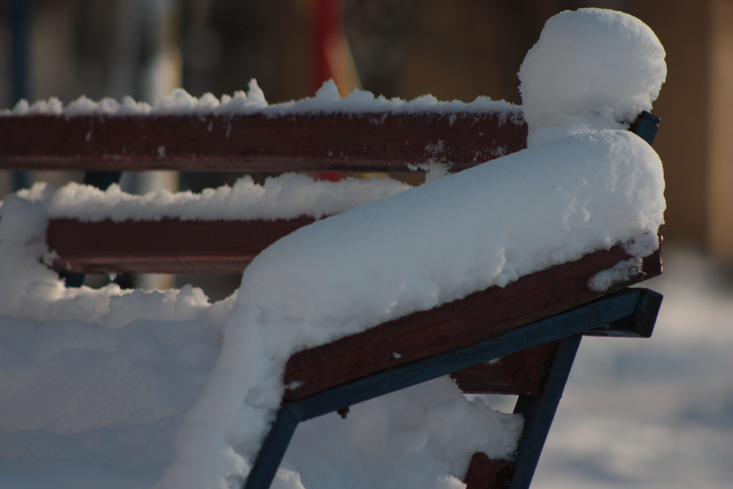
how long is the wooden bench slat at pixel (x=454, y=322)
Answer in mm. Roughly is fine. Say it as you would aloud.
Four hundred forty-two millimetres.
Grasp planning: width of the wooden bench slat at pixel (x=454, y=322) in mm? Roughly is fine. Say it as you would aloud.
Forty-nine millimetres.
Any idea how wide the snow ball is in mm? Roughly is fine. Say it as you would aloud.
One hundred eighty-three millimetres.
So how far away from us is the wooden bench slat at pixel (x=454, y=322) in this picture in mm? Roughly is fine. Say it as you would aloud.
One thousand twenty-nine millimetres.
